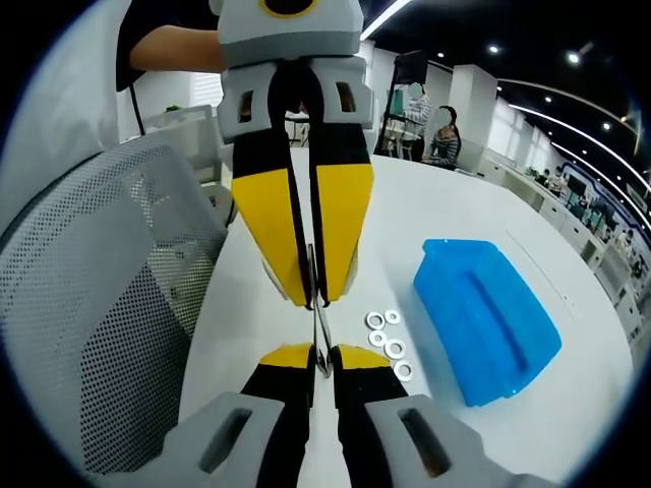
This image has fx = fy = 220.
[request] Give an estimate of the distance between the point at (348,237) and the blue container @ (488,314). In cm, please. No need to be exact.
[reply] Somewhere around 23 centimeters.
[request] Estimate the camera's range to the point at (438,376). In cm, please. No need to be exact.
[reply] About 14 centimeters.
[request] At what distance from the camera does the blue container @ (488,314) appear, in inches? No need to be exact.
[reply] Estimated at 7 inches.
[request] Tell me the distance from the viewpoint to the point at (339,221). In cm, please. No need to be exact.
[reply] It's 7 centimeters away.
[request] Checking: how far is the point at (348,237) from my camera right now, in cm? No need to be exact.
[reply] It's roughly 7 centimeters from the lens.
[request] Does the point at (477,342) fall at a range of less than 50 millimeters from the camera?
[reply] no
